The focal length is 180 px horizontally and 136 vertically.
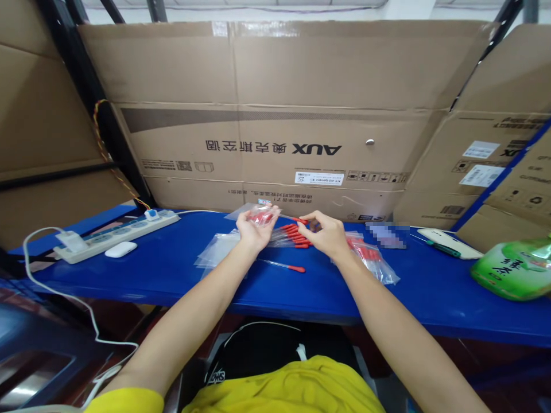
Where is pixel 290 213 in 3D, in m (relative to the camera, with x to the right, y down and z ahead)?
(0.058, 0.033, 0.675)

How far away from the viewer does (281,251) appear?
0.51 metres

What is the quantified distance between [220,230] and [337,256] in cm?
46.7

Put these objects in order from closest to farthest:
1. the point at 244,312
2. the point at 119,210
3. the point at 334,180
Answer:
the point at 244,312 → the point at 334,180 → the point at 119,210

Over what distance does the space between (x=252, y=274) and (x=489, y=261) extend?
0.53 metres

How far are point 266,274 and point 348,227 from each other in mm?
421

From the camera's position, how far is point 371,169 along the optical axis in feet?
1.76

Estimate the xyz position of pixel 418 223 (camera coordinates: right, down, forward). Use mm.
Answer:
(521, 83, 658)

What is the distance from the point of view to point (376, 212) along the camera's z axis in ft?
2.11

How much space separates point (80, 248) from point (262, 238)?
16.93 inches

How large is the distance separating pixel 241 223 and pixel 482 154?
0.69m

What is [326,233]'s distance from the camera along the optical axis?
1.191 feet

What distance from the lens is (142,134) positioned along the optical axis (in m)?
0.55

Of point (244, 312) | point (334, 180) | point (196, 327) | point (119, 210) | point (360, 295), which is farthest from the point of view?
point (119, 210)

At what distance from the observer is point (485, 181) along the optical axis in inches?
21.30

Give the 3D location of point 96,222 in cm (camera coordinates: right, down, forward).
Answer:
(-55.6, 6.8, 57.3)

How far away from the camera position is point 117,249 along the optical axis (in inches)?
18.13

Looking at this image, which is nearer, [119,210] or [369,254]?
[369,254]

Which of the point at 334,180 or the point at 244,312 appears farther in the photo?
the point at 334,180

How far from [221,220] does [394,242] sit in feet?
1.97

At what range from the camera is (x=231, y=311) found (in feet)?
1.48

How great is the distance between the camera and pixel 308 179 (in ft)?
1.87
